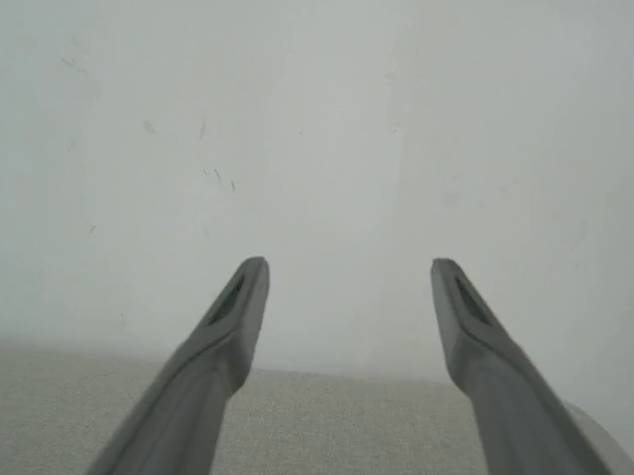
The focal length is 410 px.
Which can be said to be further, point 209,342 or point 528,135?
point 528,135

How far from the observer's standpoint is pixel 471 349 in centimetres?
8.0

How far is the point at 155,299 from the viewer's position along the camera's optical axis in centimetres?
57.3

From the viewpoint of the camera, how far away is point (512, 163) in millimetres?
459

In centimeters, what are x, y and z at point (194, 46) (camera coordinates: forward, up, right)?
(44.9, 21.1, -13.5)

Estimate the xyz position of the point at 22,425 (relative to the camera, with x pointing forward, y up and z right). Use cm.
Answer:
(36.7, -16.0, -25.0)

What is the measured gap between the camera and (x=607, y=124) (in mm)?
430

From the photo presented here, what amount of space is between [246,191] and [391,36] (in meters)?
0.244

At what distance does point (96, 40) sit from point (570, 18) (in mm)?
519

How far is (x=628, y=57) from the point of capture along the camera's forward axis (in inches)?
15.89

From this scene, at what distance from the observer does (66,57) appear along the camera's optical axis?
468 mm

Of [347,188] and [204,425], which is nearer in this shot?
[204,425]

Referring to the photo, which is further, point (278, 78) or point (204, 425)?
point (278, 78)

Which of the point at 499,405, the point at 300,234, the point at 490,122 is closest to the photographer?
the point at 499,405

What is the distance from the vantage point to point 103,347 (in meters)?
0.607

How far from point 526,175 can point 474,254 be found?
0.379 ft

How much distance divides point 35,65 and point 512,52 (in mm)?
537

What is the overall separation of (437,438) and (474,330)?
13.77 inches

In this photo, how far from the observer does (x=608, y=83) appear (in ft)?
1.361

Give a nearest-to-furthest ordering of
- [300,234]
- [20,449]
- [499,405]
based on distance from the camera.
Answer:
[499,405] < [20,449] < [300,234]

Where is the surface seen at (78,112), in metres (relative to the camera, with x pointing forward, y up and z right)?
(0.490, 0.147, -0.278)

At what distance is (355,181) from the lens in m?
0.487

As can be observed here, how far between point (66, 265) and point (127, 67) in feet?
0.910
